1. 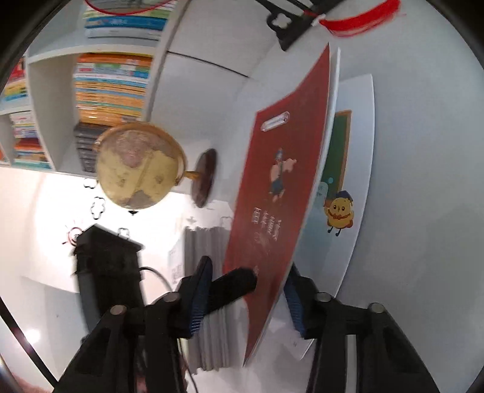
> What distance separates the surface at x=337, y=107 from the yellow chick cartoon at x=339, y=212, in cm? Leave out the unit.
8.4
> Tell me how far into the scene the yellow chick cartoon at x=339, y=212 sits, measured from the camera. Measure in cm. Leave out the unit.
11.1
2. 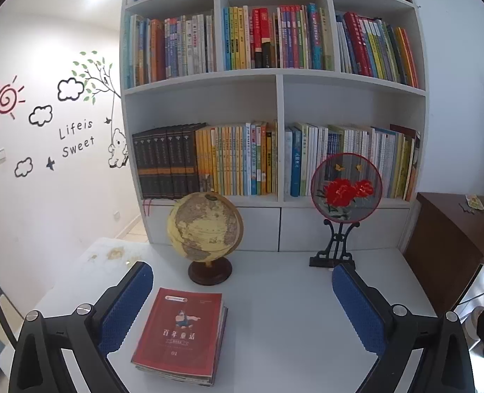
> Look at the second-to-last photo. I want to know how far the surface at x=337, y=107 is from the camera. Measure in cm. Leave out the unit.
11.7
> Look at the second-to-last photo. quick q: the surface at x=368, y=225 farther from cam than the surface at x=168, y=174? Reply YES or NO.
NO
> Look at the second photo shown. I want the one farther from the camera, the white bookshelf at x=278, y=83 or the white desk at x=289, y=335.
white bookshelf
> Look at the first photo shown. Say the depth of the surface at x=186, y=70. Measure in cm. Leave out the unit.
26.9
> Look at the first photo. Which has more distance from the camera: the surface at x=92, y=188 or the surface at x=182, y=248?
surface at x=92, y=188
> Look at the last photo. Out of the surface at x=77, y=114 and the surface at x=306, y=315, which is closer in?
surface at x=306, y=315
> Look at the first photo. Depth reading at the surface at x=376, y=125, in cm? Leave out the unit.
8.8
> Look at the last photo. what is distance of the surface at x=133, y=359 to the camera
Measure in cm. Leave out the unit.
30.3
